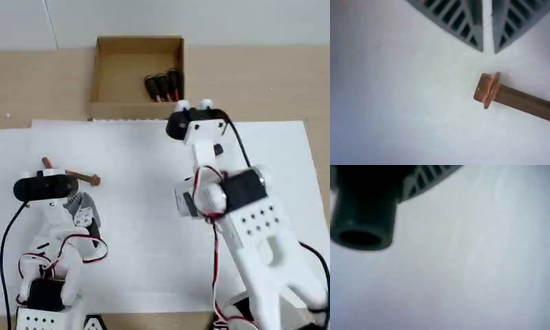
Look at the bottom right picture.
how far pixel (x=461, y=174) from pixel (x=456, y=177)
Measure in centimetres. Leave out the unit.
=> 0.8
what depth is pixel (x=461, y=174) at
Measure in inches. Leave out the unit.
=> 8.5
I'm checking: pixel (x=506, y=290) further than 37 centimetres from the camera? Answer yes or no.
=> No.
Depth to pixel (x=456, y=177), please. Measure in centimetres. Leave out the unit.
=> 21.9
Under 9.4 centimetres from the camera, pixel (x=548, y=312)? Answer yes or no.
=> No.
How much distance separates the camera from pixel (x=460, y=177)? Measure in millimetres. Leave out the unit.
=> 218
